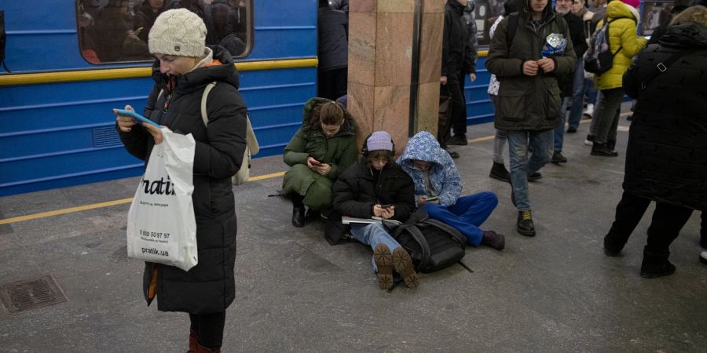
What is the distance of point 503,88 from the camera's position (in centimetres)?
522

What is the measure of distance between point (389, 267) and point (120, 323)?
1654 mm

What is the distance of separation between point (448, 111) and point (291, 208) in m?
2.55

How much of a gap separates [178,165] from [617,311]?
289cm

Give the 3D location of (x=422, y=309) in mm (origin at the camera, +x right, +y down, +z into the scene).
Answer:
(419, 812, 3953)

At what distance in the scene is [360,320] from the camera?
3789mm

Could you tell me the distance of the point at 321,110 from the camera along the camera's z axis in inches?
198

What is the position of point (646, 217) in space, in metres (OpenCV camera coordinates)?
(2.59, 0.37, 5.74)

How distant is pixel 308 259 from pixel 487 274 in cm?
126

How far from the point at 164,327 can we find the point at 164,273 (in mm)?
1049

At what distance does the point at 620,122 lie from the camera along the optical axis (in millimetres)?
10125

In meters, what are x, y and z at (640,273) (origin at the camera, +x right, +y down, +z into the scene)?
(2.01, 0.68, 4.54)

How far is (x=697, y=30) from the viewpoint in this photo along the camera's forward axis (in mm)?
4070

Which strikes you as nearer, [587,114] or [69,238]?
[69,238]

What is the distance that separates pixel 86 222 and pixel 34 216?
0.47m

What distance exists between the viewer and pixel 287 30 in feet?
23.6

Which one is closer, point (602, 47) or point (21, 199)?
point (21, 199)

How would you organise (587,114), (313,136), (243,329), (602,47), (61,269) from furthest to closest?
(587,114) → (602,47) → (313,136) → (61,269) → (243,329)

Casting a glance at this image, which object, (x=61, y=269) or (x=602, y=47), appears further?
(x=602, y=47)

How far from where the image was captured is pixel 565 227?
5449mm

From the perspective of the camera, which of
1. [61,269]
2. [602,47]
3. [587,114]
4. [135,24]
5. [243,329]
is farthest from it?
[587,114]

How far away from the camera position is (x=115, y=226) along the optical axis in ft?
16.9

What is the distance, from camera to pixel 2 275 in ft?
13.8
